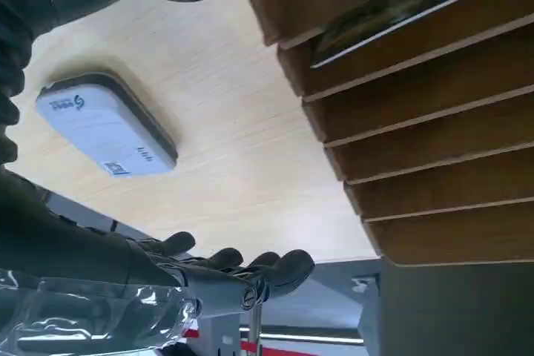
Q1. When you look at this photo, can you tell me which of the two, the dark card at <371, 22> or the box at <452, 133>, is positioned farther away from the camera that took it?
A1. Given the dark card at <371, 22> and the box at <452, 133>, the farther one from the lens is the box.

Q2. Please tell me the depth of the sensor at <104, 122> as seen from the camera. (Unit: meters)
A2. From the viewpoint of this photo, the sensor at <104, 122> is 0.31m away.

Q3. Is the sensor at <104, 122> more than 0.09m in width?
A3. yes

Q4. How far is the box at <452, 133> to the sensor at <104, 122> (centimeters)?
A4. Taking depth into account, the box at <452, 133> and the sensor at <104, 122> are 28cm apart.

